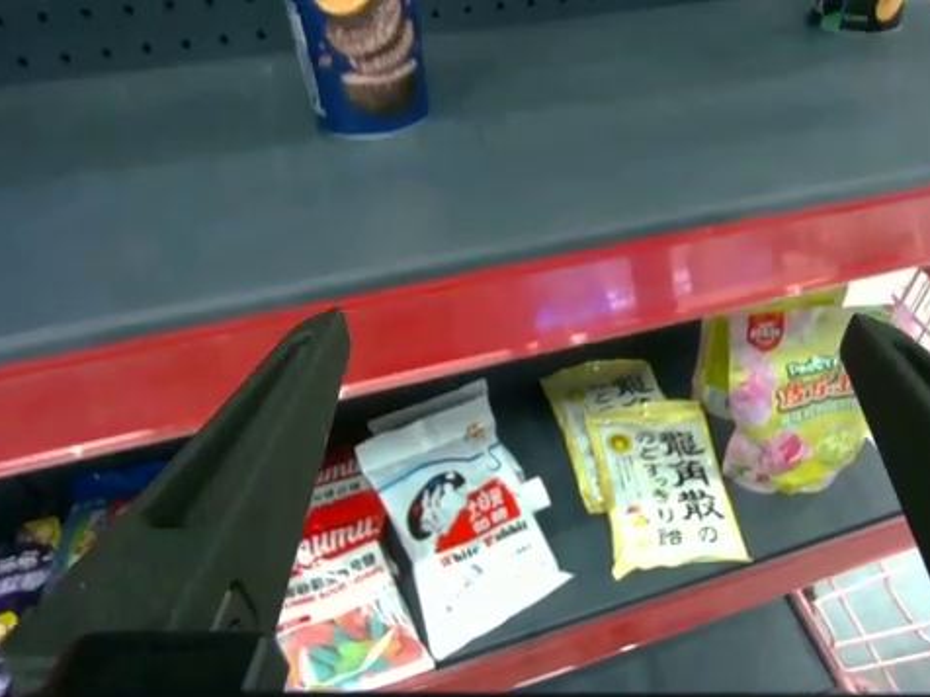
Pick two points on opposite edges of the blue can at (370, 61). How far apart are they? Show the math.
Real size ~ 6.6 cm
Opposite edges: (304, 72), (421, 54)
Size in pixels = sqrt((421 - 304)**2 + (72 - 54)**2) = 118 px
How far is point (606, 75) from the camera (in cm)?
42.0
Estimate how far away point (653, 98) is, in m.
0.39
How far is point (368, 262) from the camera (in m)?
0.27
